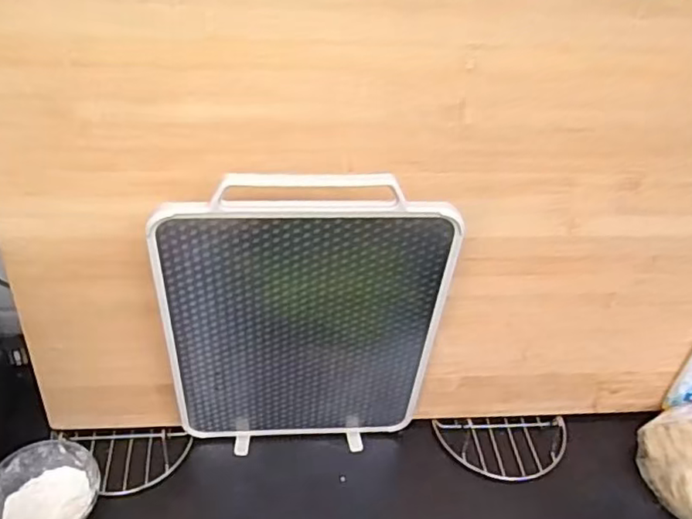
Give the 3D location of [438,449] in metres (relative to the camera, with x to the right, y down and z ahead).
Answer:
(0.117, 0.244, 0.757)

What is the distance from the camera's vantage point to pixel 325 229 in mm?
539

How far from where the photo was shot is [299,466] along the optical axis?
0.719m

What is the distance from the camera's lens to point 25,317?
2.065ft

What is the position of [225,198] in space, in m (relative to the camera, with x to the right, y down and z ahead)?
(-0.103, -0.051, 0.507)

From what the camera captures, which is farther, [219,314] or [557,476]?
[557,476]

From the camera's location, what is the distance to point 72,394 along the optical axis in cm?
68.7

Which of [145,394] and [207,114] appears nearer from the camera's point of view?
[207,114]

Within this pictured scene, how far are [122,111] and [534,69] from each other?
38.3cm

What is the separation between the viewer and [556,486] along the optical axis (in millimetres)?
741

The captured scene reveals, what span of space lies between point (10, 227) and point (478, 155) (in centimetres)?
47.5

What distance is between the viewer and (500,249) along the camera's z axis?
65.7 cm

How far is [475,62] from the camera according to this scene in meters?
0.571

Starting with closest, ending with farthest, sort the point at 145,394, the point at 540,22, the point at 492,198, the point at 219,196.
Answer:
the point at 219,196
the point at 540,22
the point at 492,198
the point at 145,394

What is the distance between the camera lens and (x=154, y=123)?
56.6 centimetres

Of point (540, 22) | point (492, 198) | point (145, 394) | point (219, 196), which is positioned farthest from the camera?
point (145, 394)

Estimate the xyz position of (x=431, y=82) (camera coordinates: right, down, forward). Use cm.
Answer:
(7.8, -16.5, 57.9)

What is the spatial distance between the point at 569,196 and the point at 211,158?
0.372 m

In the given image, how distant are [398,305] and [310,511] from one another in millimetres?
277

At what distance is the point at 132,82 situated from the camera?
0.542 metres

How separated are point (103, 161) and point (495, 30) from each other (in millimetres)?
385

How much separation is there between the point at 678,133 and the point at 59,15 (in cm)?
59.6

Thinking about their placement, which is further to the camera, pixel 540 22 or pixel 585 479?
pixel 585 479
